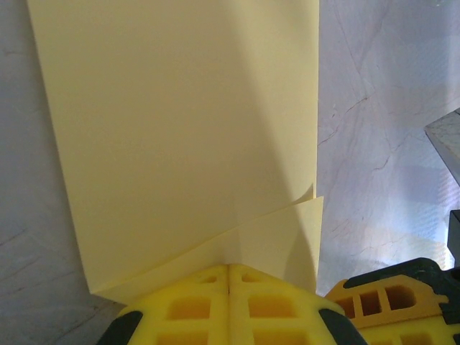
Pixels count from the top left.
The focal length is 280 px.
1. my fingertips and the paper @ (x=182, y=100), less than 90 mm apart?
yes
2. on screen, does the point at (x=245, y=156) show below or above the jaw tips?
above
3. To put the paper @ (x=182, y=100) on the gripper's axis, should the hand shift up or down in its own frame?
up
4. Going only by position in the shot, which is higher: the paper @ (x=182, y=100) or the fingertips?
the paper @ (x=182, y=100)
